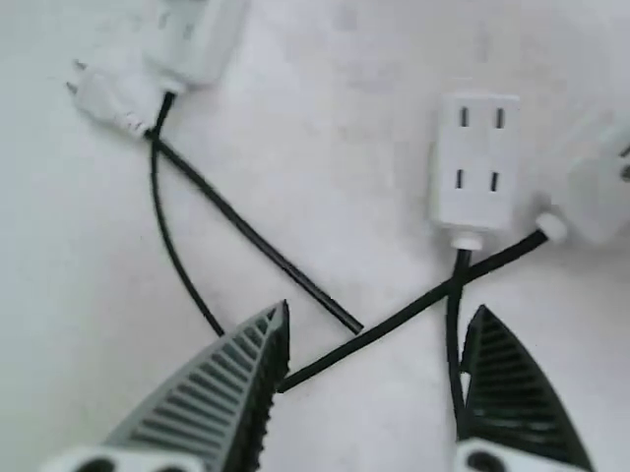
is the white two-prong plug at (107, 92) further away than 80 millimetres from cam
Yes.
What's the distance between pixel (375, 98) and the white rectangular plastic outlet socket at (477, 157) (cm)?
Around 4.3 centimetres.
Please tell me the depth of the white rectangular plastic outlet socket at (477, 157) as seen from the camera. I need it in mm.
Around 159 millimetres.
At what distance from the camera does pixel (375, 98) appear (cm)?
Around 16.8 centimetres.
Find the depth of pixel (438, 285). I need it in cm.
Around 17.5 centimetres.
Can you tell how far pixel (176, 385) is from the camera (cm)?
Around 9.3 centimetres.
